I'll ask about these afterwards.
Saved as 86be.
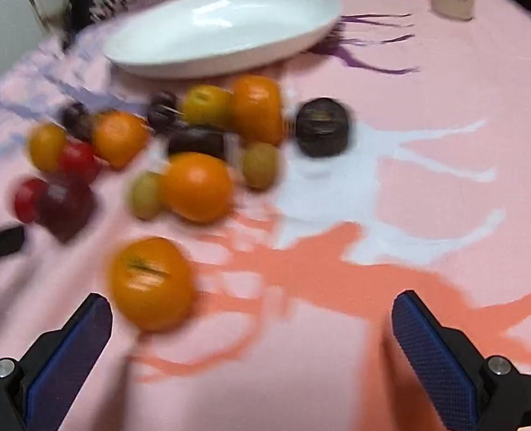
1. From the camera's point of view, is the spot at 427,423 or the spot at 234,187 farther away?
The spot at 234,187
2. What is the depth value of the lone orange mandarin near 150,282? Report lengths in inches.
Roughly 4.8 in
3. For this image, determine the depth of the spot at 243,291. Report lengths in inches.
Roughly 5.9 in
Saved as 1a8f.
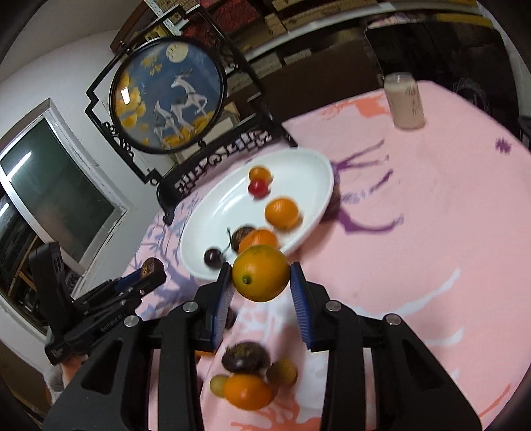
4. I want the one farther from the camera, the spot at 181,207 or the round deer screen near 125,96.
The spot at 181,207
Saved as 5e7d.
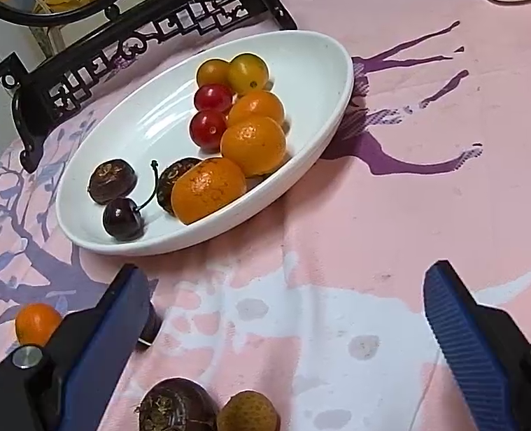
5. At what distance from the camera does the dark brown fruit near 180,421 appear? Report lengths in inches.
Roughly 6.7 in
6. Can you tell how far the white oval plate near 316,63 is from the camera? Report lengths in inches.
Roughly 12.9 in
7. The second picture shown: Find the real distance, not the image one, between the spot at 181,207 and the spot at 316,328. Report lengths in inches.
Roughly 20.8 in
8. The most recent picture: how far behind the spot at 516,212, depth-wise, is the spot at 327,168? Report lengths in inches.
Roughly 3.2 in
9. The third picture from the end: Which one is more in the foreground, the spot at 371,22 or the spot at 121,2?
The spot at 371,22
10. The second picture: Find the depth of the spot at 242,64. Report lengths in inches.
Roughly 14.3 in
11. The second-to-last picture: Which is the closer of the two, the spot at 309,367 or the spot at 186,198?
The spot at 309,367
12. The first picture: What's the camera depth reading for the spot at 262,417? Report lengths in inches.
Roughly 4.4 in
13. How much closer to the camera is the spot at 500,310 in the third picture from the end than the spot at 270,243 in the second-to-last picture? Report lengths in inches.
3.3 in
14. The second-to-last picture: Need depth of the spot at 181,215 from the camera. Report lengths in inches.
Roughly 19.6 in
